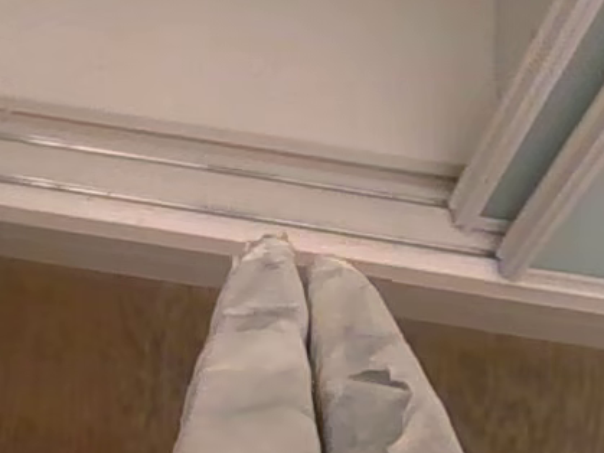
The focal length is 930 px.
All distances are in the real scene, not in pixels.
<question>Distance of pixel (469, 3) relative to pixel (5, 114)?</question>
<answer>It's about 0.433 metres.</answer>
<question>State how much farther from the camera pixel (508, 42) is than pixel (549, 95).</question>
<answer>Around 0.192 metres deeper.</answer>
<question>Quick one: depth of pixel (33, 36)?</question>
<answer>It's roughly 0.808 metres from the lens.</answer>
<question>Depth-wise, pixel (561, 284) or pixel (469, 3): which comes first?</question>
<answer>Pixel (561, 284) is in front.</answer>
